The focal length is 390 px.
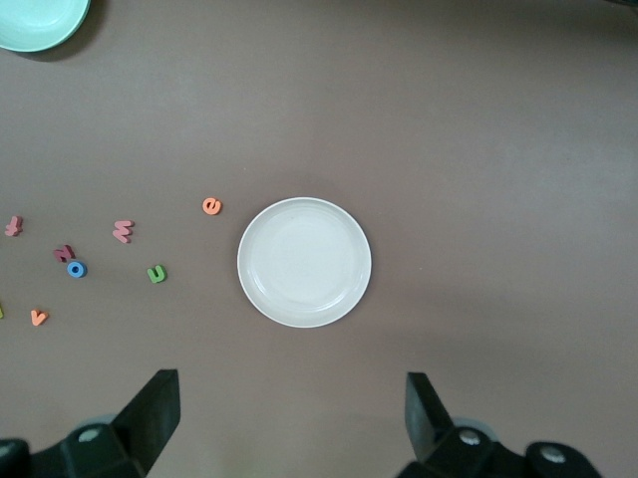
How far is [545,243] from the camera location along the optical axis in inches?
23.13

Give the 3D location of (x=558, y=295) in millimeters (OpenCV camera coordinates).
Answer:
(372, 86, 599)

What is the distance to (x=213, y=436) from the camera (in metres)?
0.65

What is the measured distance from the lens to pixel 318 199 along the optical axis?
56.1cm

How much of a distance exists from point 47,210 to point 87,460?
62.7cm

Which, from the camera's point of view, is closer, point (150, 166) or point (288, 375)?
point (150, 166)

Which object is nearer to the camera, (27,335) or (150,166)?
(150,166)

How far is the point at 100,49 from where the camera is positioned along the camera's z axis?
21.87 inches

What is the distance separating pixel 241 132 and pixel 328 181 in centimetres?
14.7

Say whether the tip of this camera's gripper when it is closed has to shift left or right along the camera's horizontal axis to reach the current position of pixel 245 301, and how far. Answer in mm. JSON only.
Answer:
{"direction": "left", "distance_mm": 109}

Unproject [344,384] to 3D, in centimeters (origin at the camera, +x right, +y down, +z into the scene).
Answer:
(3.7, 23.6, 62.8)

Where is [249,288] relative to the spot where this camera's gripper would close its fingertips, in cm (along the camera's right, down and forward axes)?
(-9.9, 1.3, 42.7)

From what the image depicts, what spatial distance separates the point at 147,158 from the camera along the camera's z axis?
0.58 metres

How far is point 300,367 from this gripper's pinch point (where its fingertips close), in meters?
0.48

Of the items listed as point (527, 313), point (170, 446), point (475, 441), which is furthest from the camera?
point (170, 446)

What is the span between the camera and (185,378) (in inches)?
24.92

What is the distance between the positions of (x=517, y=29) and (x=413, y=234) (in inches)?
12.82

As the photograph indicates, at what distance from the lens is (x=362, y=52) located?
1.805ft

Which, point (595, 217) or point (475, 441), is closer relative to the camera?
point (475, 441)

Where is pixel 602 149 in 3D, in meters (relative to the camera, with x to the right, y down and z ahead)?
(0.416, -0.134, 0.565)

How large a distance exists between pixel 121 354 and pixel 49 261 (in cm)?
18.6

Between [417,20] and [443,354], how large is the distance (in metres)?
0.50

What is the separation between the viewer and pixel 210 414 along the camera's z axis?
0.64m

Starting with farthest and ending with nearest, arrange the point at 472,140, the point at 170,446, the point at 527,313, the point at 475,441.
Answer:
the point at 170,446
the point at 527,313
the point at 472,140
the point at 475,441

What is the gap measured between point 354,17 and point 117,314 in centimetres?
58.0

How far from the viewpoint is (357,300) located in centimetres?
58.7

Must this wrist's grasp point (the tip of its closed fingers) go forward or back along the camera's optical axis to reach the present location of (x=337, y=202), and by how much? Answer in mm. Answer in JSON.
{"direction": "forward", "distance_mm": 420}
